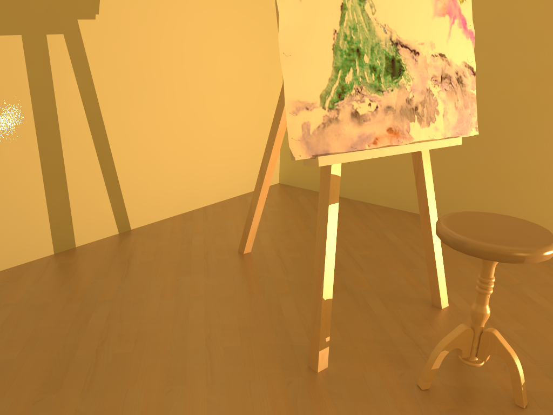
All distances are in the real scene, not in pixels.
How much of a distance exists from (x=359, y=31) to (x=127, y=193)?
1.75 metres

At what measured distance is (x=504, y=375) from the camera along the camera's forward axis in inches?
65.5

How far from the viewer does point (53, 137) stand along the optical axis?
2.37m

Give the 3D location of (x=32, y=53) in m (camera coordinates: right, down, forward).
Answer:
(-1.12, -0.71, 2.21)

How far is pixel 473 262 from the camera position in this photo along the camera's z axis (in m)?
2.59

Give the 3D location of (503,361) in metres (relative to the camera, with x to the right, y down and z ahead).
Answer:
(0.82, 0.56, 1.74)

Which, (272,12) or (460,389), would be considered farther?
(272,12)

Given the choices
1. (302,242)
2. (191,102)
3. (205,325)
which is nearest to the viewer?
(205,325)

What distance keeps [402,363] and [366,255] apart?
0.97 meters

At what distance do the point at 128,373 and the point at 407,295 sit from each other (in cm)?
126

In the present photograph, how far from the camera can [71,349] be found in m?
1.72

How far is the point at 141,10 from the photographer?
2624mm

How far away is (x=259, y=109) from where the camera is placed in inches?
143

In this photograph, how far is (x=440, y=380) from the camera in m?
1.63

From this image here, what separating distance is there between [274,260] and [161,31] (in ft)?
4.81

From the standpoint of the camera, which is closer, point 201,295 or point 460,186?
point 201,295

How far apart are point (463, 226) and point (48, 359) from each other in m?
1.47

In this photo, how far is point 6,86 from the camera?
84.4 inches

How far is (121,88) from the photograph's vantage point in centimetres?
263

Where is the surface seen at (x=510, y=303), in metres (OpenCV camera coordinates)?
(1.05, 0.43, 2.16)

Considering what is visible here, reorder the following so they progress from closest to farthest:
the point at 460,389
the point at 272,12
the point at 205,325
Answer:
the point at 460,389 < the point at 205,325 < the point at 272,12

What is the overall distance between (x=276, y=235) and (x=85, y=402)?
62.0 inches

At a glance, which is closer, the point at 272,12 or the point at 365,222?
the point at 365,222
